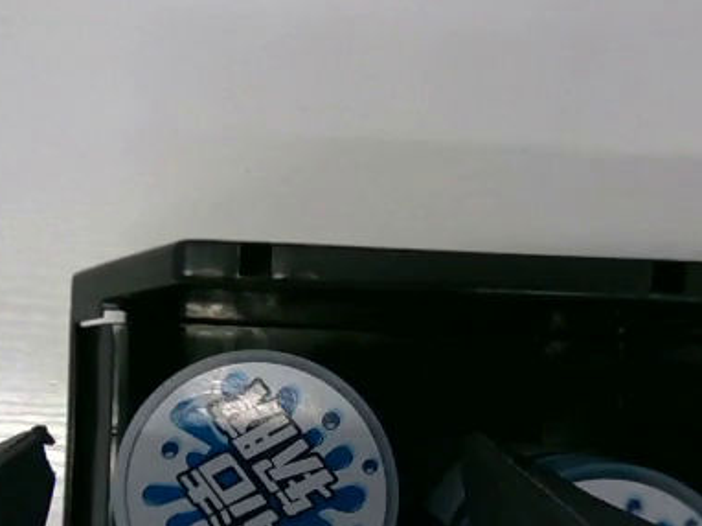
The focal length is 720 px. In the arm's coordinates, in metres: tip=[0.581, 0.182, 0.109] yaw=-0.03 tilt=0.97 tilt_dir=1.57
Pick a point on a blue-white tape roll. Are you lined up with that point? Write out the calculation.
Blue-white tape roll: at (252, 495)
Going straight down, the gripper lands at: (258, 450)
Offset right in the image ≈ -0.001 m
Offset up in the image ≈ -0.010 m
Image right, in the arm's axes = (cos(yaw), sin(yaw)) = (cos(-0.03), sin(-0.03)) = (1.000, -0.030)
Image up, in the arm's axes = (-sin(yaw), cos(yaw)) = (0.030, 1.000)
Move = offset right × image right + offset up × image up = -0.001 × (1.000, -0.030) + (-0.010) × (0.030, 1.000) = (-0.001, -0.010) m
New position = tip + move = (0.581, 0.182) + (-0.001, -0.010) = (0.580, 0.172) m
Length of the move = √((-0.001)² + (-0.010)²) = 0.010 m
Lined up (within 0.02 m)? 0.010 < 0.02, so yes
